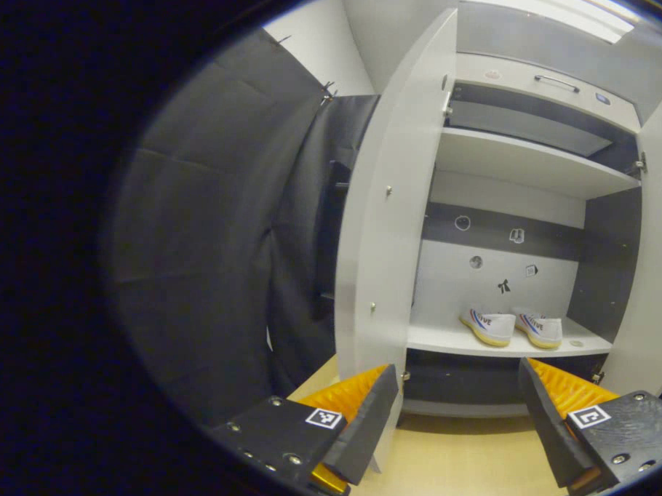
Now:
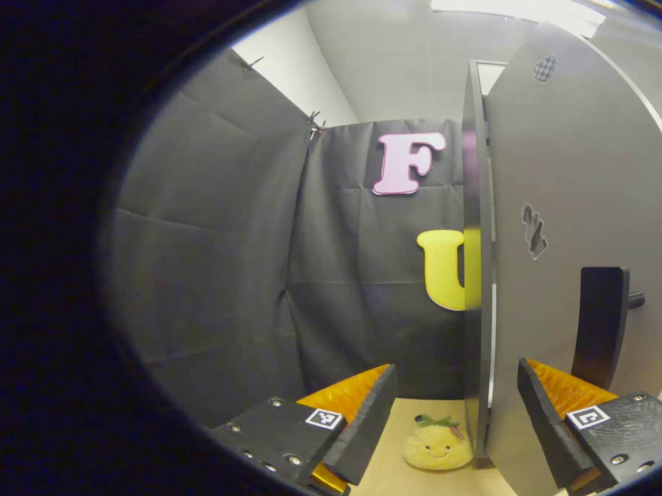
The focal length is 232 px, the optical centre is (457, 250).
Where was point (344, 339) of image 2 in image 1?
[311, 277]
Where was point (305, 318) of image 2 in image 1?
[282, 254]
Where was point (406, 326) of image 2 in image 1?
hidden
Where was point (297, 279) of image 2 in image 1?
[283, 220]
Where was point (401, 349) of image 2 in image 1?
hidden
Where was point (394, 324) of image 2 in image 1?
hidden
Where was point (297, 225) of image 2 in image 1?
[294, 175]
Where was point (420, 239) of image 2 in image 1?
hidden
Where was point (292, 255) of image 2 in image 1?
[284, 200]
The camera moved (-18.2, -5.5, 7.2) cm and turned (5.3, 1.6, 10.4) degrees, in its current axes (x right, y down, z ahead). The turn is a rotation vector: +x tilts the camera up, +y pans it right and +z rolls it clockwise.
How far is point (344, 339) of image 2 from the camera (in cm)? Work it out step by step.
Match in image 1: (311, 277)
Lens distortion: too large to triangulate
Depth by eye: about 71.5 cm
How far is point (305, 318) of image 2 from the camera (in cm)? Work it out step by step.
Match in image 1: (282, 254)
Lens distortion: too large to triangulate
Depth by eye: about 64.8 cm
